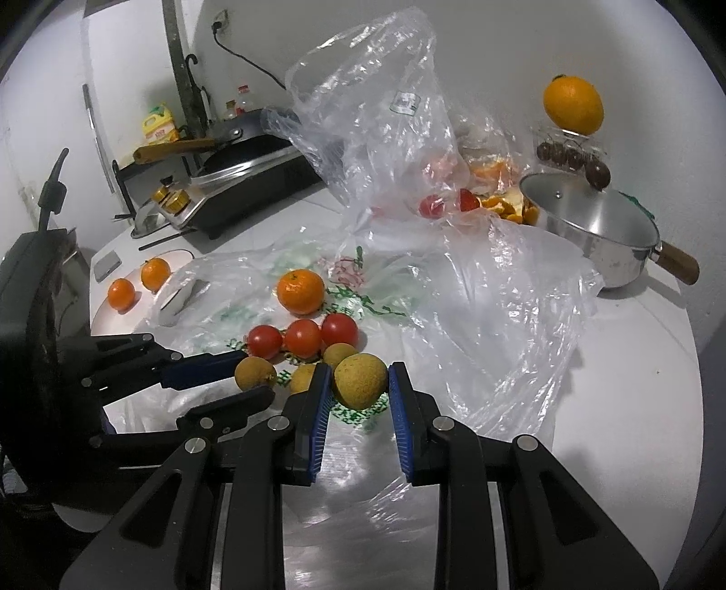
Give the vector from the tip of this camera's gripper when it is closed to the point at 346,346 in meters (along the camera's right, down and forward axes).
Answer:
(-0.009, -0.005, 0.050)

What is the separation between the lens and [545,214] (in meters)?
0.207

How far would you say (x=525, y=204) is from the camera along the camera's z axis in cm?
24.6

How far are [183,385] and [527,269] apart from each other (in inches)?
7.92

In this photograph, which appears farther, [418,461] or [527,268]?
[527,268]

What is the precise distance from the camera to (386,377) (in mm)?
118

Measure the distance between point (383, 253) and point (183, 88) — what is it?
1.287 meters

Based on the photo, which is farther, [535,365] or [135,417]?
[135,417]

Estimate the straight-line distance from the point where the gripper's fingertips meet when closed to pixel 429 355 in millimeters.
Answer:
70

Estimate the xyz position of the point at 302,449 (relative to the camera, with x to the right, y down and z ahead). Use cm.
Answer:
(-1.6, 4.3, 7.0)

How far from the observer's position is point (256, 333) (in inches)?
7.84

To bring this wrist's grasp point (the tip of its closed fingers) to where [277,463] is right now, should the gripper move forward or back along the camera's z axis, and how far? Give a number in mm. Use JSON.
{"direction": "back", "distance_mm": 64}

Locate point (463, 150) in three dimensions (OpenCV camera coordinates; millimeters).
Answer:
(141, -196, 319)

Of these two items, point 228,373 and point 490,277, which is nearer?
point 490,277

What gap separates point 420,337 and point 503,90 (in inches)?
19.25

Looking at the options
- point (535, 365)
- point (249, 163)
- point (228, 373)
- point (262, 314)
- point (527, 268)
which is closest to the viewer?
point (535, 365)

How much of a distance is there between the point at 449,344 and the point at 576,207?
0.633ft

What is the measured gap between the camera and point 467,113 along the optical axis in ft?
1.005

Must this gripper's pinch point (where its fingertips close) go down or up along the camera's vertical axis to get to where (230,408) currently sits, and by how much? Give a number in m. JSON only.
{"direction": "down", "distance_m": 0.024}

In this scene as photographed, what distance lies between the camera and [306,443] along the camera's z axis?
7.2 cm

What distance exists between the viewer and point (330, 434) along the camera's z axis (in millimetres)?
157

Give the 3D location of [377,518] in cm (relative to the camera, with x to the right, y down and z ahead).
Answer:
(1.0, 11.4, 11.1)

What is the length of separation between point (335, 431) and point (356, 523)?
0.195ft

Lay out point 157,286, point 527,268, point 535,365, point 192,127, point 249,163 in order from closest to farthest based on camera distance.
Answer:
point 535,365 < point 527,268 < point 157,286 < point 249,163 < point 192,127

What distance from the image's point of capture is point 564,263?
102mm

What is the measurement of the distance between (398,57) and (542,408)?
0.353 metres

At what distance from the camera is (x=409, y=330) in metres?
0.205
